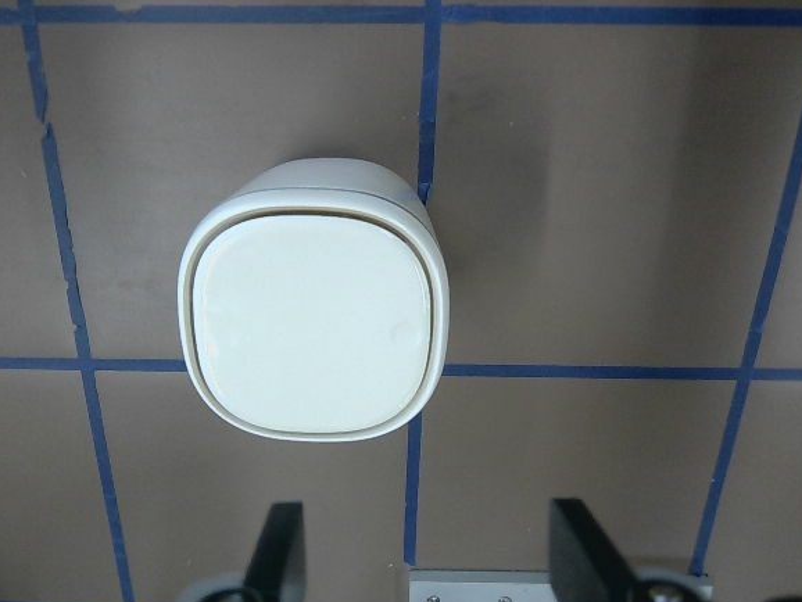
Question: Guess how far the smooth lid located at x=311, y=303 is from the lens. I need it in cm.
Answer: 30.0 cm

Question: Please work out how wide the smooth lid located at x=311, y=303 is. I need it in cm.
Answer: 11.3 cm

